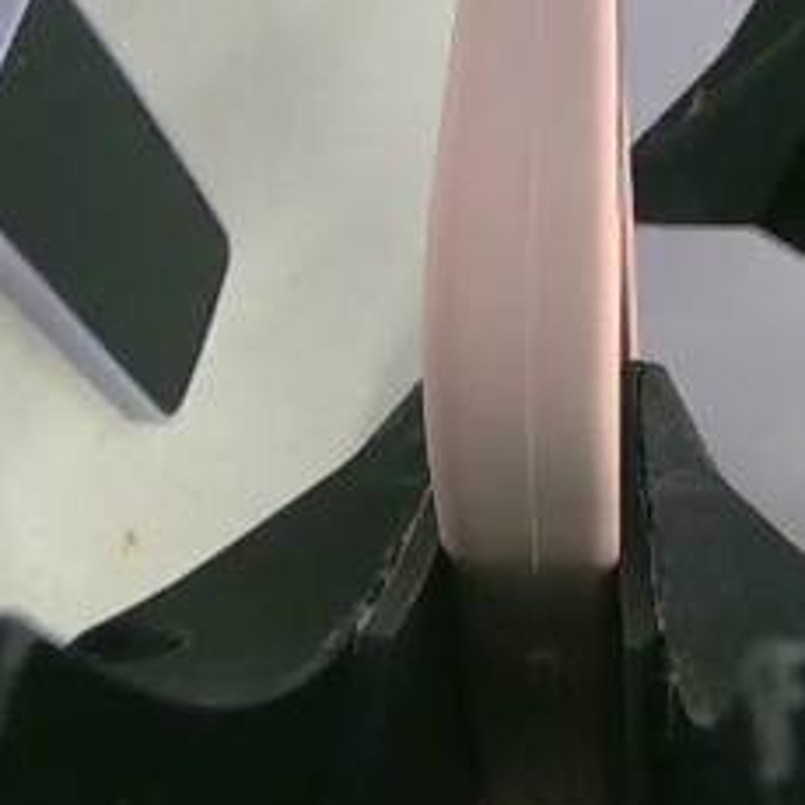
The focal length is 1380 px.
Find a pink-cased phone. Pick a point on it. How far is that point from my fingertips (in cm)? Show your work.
Where the fingertips would meet: at (555, 384), depth: about 14.9 cm
Pink-cased phone: at (526, 278), depth: about 8.2 cm
Ahead = object depth - fingertip depth = 8.2 - 14.9 = -6.7 cm
Right of the fingertips: about 0.1 cm
Down from the fingertips: about -1.4 cm
Total distance = sqrt(ahead^2 + right^2 + down^2) = sqrt((-6.7)^2 + 0.1^2 + (-1.4)^2) = 6.8 cm
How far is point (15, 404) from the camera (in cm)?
38.0
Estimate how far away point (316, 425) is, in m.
0.600
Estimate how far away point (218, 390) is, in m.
0.504
